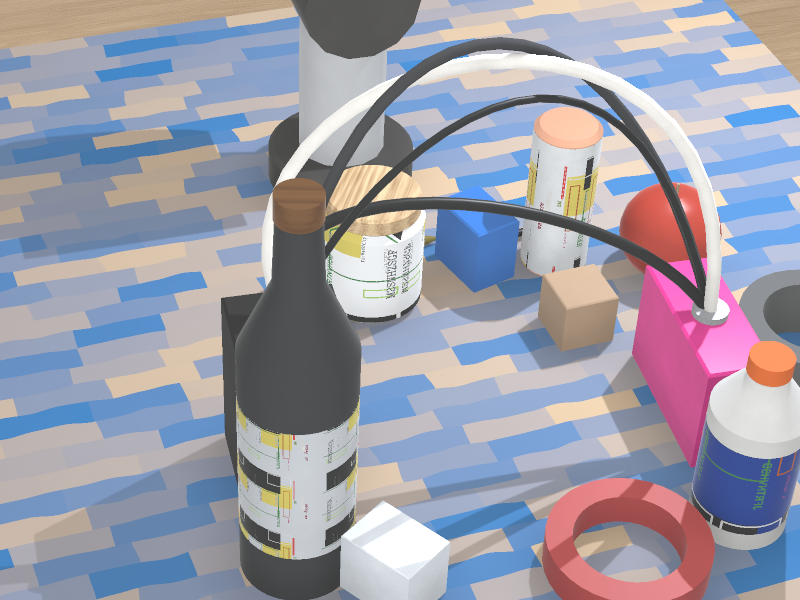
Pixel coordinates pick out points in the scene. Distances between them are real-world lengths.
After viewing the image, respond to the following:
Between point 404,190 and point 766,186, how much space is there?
1.202 feet

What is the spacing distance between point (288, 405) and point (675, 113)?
2.251ft

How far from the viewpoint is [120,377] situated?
133.7cm

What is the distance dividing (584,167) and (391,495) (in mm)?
301

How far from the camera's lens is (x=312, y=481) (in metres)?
1.111

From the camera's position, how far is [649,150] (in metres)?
1.230

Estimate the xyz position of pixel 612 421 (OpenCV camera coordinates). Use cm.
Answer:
(15.5, 8.8, 132.2)

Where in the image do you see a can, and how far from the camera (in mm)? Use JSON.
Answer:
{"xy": [561, 187], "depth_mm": 1383}

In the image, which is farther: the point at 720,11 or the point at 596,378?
the point at 720,11

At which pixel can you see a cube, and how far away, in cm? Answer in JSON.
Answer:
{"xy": [578, 307], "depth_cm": 135.3}

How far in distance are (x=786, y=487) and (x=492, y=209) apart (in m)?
0.269

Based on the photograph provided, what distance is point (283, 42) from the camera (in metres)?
1.699

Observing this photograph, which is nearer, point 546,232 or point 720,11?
point 546,232

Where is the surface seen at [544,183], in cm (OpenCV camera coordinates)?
(11.0, -8.9, 138.7)

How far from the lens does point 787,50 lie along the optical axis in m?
2.912

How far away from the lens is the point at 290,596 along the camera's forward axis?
3.863 feet

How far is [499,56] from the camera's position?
1.144m

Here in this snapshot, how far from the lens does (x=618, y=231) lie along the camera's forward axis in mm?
1497

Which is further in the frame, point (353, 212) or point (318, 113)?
point (318, 113)
